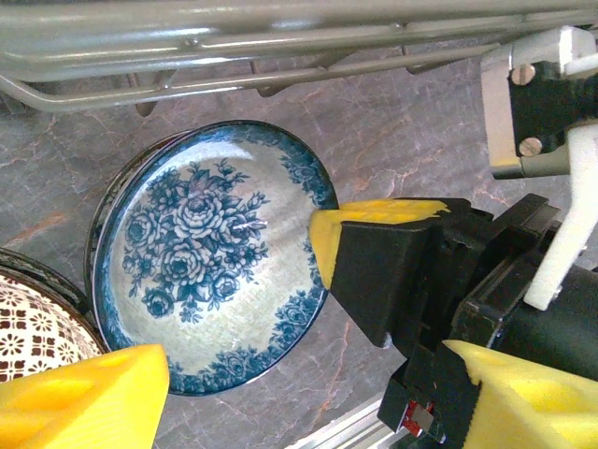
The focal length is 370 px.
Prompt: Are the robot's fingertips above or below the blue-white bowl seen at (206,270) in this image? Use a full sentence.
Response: The robot's fingertips appear below the blue-white bowl seen at (206,270) in the image.

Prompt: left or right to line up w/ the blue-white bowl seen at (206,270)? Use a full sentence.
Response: Horizontally, the blue-white bowl seen at (206,270) is offset from the gripper to the left.

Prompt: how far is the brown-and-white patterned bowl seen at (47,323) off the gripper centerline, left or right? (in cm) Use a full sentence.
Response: Lining my fingers up with the brown-and-white patterned bowl seen at (47,323) takes a sideways move of 9.2 cm to the left.

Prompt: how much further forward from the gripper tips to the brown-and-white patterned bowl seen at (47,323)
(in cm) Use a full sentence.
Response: The along-axis distance from the fingertips to the brown-and-white patterned bowl seen at (47,323) works out to 3.4 cm.

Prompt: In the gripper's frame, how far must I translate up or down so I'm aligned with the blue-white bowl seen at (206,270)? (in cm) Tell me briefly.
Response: It's 3.4 cm down.

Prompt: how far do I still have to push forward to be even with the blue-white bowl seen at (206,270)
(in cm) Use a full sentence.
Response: The forward offset of the blue-white bowl seen at (206,270) from the gripper's fingertips along the approach axis is 9.5 cm.

